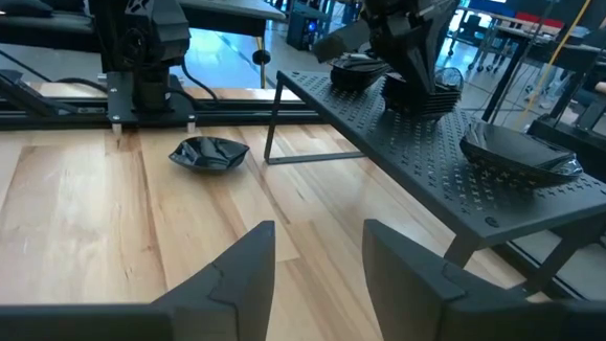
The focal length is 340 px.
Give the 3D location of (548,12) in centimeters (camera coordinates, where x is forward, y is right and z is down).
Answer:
(219.2, 153.9, -99.2)

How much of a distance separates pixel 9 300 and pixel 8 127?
0.969 feet

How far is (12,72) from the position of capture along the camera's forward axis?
43.8 centimetres

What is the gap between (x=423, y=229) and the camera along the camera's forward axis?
44.6cm

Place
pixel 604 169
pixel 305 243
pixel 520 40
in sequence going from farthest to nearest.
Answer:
1. pixel 520 40
2. pixel 604 169
3. pixel 305 243

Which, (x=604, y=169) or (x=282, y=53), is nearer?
(x=604, y=169)

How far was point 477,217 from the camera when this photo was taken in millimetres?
234

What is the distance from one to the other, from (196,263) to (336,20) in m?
5.026

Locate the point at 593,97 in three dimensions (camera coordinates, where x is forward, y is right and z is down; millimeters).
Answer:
(2355, 1955, -488)

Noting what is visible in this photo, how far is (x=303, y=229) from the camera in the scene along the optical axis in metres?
0.396

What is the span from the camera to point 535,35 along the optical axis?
2.280 metres

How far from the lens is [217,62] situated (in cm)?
325.5

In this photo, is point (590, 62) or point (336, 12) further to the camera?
point (336, 12)

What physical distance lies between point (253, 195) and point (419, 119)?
8.45 inches

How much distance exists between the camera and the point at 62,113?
1.516ft

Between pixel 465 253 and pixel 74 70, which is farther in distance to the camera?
pixel 74 70

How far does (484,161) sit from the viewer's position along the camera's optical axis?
27.8 cm

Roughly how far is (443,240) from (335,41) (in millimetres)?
285

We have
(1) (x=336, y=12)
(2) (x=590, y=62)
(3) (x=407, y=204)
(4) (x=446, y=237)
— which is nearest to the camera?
(4) (x=446, y=237)

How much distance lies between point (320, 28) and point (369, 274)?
4.977 meters

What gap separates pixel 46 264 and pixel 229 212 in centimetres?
17.9

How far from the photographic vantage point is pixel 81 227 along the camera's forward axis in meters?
0.326

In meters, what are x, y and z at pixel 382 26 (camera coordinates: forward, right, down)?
(0.317, 0.073, -0.132)
